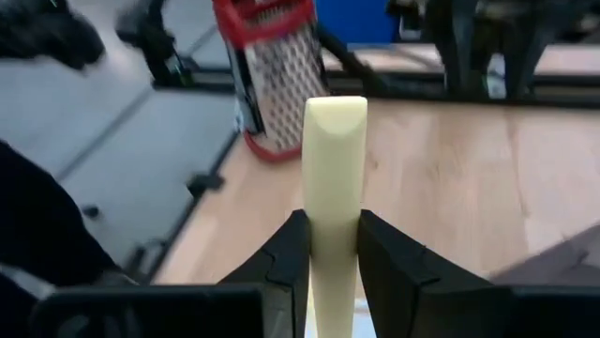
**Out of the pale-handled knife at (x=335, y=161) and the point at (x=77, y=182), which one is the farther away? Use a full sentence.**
In terms of distance to the camera, between the pale-handled knife at (x=335, y=161) and the point at (x=77, y=182) the larger belongs to the point at (x=77, y=182).

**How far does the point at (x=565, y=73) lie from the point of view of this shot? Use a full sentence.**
The depth at the point at (x=565, y=73) is 49.5cm.

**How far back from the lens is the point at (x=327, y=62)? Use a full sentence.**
The point at (x=327, y=62) appears at a camera distance of 61.9cm.

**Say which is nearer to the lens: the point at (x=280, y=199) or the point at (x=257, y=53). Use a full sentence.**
For the point at (x=280, y=199) versus the point at (x=257, y=53), closer to the camera is the point at (x=257, y=53).

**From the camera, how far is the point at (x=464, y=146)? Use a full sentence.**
Along the camera's viewing axis, the point at (x=464, y=146) is 44.6cm out.

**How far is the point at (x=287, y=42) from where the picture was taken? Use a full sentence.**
Looking through the camera, the point at (x=287, y=42) is about 37.4cm away.

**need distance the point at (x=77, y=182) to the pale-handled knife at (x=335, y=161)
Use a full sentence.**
From the point at (x=77, y=182) to the pale-handled knife at (x=335, y=161) it is 180.7cm.

